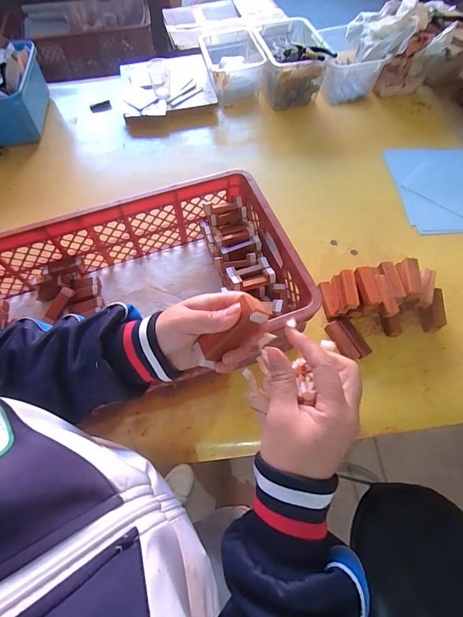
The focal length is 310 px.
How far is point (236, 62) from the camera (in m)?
0.931
